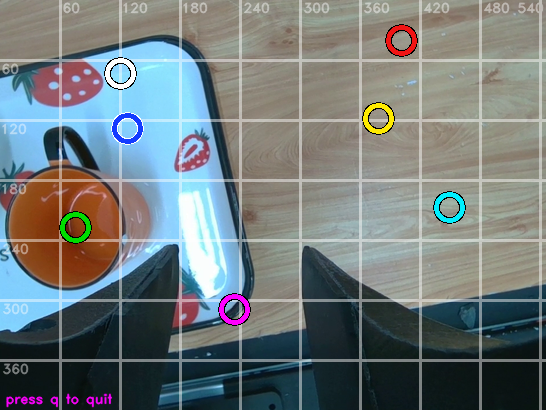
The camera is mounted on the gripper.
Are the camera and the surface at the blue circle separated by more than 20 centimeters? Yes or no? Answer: Yes.
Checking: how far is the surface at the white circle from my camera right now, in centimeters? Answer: 33.7 centimeters.
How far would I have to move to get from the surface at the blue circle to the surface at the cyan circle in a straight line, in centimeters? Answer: 31.2 centimeters.
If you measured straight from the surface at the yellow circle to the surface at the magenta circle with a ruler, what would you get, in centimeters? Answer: 22.3 centimeters.
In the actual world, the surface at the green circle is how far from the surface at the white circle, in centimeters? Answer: 14.8 centimeters.
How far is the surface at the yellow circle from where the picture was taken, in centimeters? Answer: 36.2 centimeters.
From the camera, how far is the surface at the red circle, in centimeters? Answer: 36.3 centimeters.
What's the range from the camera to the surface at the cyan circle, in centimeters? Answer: 36.9 centimeters.
